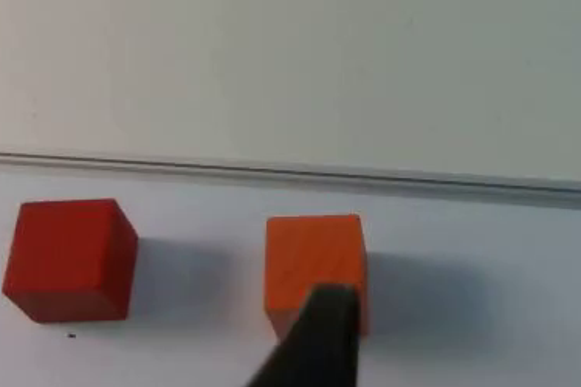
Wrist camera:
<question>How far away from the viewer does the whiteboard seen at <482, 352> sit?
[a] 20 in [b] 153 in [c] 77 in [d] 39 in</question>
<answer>a</answer>
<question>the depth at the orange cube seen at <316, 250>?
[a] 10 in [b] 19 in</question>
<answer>b</answer>
